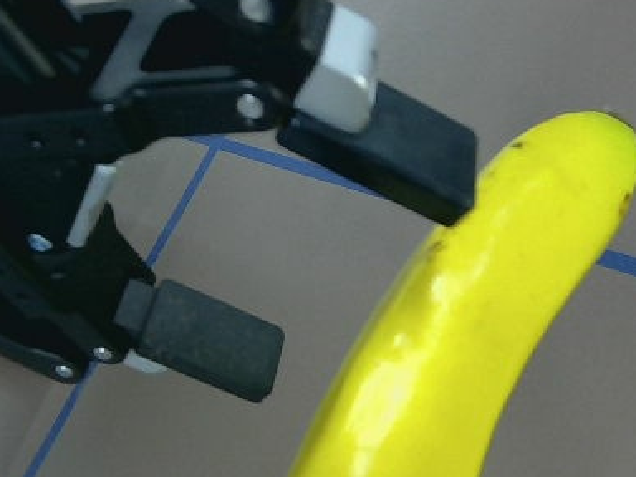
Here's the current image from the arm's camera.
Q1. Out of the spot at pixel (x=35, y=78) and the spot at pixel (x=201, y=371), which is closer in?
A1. the spot at pixel (x=35, y=78)

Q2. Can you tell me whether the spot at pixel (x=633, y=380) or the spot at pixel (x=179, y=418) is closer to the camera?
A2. the spot at pixel (x=633, y=380)

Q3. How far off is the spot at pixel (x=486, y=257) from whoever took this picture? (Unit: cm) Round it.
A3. approx. 15 cm

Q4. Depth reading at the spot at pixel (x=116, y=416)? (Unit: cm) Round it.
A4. approx. 54 cm

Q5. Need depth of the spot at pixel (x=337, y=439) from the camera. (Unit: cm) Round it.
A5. approx. 14 cm

